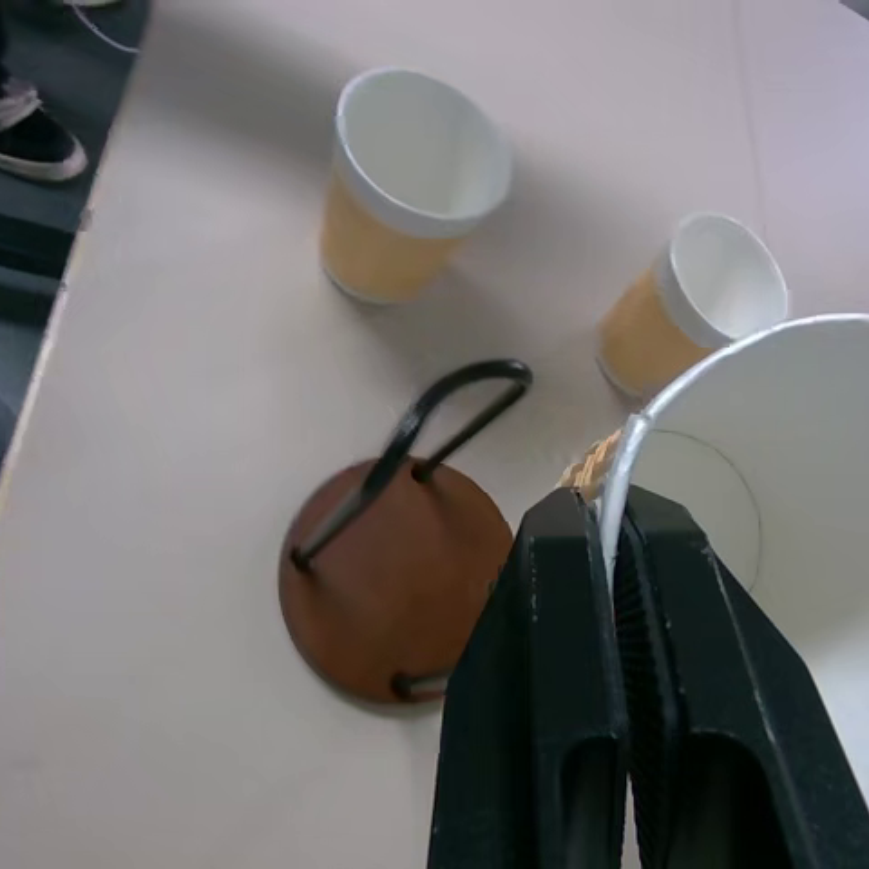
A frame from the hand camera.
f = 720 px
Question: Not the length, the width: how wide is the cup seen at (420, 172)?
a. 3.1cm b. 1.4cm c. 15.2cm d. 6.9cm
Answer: d

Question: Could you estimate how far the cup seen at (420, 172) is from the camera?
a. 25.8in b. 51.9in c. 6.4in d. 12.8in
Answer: d

